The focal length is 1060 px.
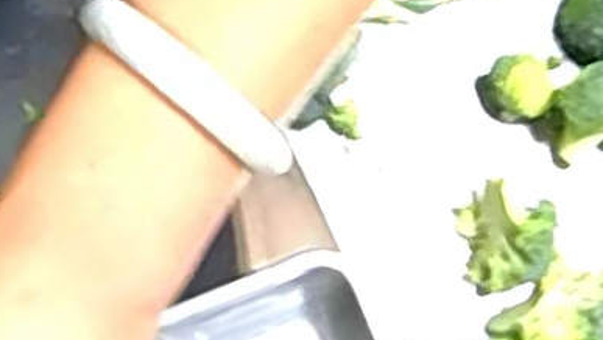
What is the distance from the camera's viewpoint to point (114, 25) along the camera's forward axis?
0.279 meters

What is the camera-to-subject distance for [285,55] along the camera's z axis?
0.283 m

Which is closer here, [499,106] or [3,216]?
[3,216]

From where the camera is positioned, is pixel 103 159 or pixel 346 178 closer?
pixel 103 159

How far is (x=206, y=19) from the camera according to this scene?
0.277 meters

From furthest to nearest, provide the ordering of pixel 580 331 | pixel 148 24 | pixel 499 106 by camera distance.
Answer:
1. pixel 499 106
2. pixel 580 331
3. pixel 148 24

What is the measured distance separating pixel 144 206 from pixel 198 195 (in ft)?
0.051

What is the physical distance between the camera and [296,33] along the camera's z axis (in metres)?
0.280

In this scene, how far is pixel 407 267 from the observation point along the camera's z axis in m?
0.508

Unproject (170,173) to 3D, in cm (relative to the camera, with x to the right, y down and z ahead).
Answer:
(-3.5, 0.1, 28.5)

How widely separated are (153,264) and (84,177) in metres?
0.032

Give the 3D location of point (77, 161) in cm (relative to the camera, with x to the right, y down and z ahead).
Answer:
(-6.0, -0.2, 28.3)

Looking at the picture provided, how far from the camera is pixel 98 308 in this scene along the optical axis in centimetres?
29.2

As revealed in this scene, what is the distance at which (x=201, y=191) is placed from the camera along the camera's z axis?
0.292 metres

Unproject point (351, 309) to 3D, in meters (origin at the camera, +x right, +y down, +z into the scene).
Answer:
(0.018, 0.050, 0.385)

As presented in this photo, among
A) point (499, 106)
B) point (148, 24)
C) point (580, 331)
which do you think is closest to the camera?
point (148, 24)

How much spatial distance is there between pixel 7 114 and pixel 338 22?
27.3 centimetres

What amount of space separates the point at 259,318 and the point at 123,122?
130 millimetres

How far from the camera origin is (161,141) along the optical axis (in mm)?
281

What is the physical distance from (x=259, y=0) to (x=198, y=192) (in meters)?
0.056

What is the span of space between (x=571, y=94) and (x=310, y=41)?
0.234 meters

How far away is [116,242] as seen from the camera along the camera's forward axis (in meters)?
0.288

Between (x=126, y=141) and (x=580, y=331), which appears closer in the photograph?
(x=126, y=141)
